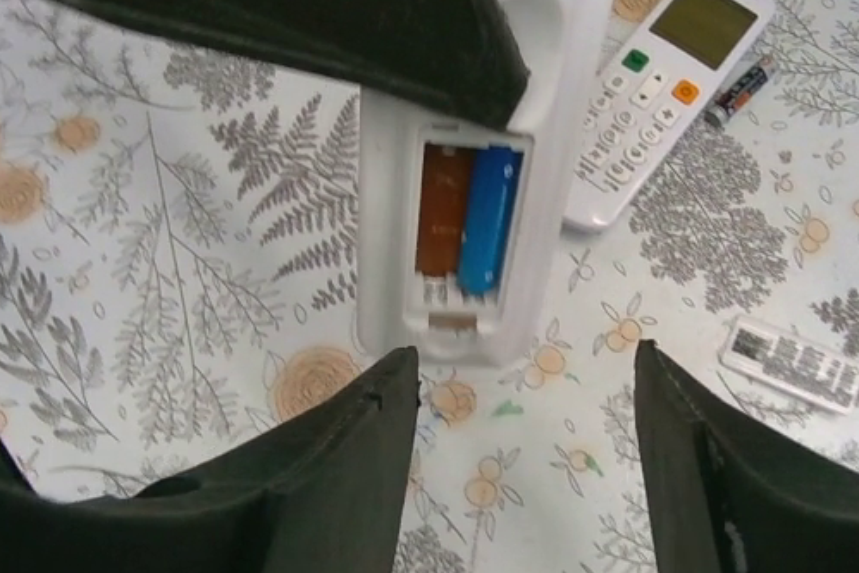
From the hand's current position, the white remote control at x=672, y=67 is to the right.
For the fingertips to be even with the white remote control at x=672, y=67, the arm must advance 18 cm.
